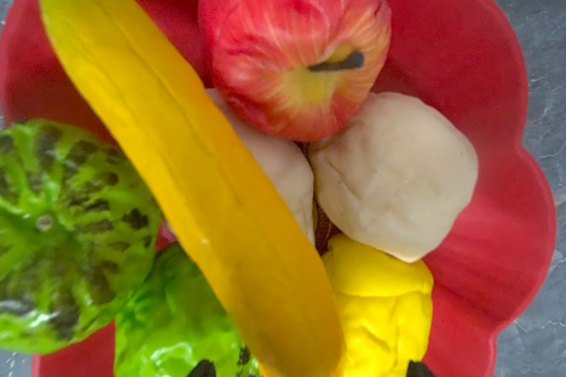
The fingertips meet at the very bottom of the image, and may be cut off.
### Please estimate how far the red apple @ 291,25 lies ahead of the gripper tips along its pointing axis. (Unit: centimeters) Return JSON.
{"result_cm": 3.7}

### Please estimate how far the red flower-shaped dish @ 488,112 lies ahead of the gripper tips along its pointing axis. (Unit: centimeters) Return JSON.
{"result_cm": 8.5}

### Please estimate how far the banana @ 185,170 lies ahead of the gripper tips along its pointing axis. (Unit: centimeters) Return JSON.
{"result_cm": 1.6}

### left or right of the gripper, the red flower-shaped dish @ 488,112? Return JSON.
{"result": "right"}

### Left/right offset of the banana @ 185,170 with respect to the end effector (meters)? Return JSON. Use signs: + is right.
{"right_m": -0.033}

